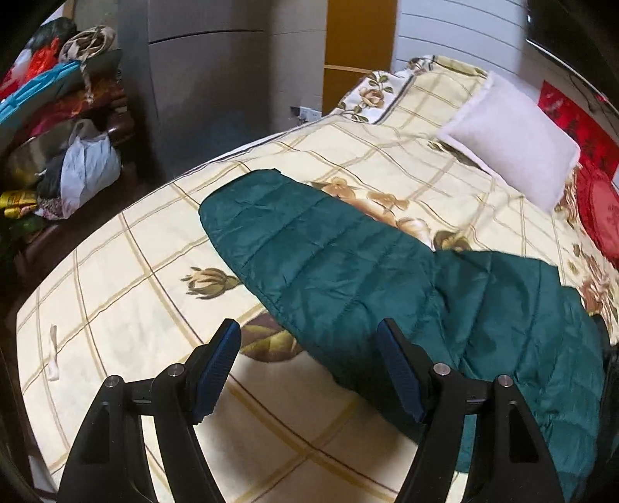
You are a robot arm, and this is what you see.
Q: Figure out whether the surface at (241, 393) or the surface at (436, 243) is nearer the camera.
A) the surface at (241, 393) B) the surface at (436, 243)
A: A)
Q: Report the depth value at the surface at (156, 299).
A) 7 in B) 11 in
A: A)
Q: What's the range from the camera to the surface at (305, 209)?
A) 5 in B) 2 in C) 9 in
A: C)
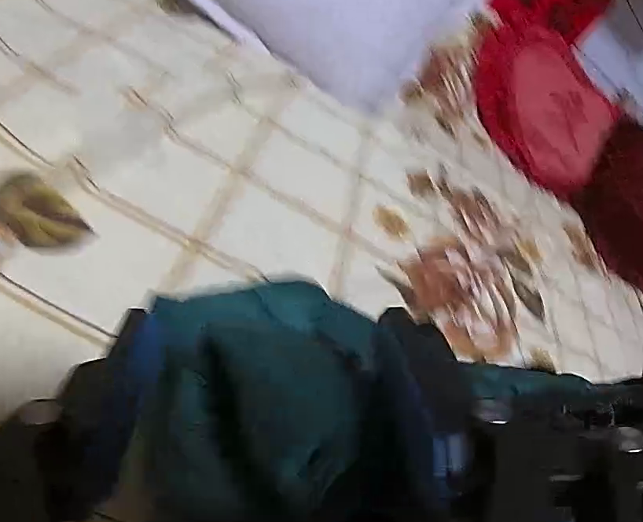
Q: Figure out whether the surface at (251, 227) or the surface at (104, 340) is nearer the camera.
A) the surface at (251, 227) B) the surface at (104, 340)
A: B)
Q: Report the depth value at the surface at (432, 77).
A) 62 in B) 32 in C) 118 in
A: B)
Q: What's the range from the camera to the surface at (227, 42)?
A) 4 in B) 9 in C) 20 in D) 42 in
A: C)
